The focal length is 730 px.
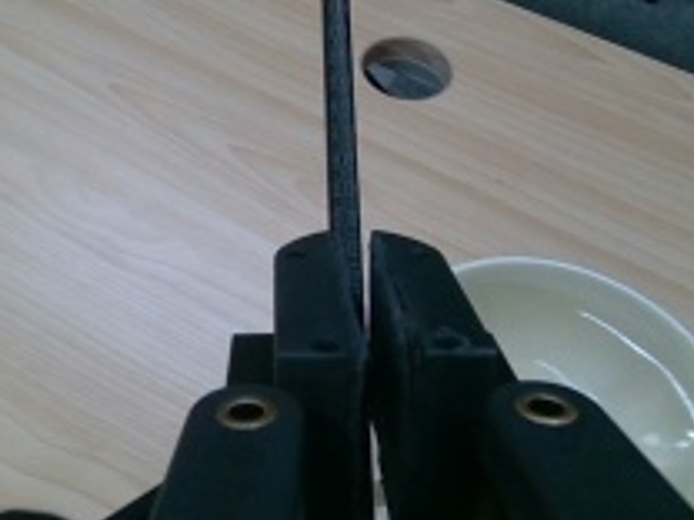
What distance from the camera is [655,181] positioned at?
1.201 feet

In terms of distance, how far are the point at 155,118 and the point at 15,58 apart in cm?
8.8

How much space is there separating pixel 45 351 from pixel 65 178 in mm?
89

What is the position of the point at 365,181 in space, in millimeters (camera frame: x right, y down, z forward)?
(8, -38, 348)

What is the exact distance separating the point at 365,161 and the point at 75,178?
5.46 inches

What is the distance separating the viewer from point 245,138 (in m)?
0.35

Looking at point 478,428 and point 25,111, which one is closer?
point 478,428

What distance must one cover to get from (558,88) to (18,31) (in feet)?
0.97

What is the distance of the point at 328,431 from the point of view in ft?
0.25

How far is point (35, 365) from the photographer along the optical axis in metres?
0.28

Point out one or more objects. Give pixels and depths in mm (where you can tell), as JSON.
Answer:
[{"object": "bowl", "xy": [618, 355], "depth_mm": 255}, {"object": "stick", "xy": [335, 41]}]

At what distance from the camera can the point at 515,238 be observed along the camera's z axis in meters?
0.34

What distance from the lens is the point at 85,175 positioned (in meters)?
0.33

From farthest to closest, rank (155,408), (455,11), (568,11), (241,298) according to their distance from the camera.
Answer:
(568,11) → (455,11) → (241,298) → (155,408)

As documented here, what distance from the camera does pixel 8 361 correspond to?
280 millimetres

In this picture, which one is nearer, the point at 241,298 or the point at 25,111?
the point at 241,298

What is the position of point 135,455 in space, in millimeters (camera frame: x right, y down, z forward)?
(-79, 73, 266)

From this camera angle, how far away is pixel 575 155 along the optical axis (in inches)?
14.60
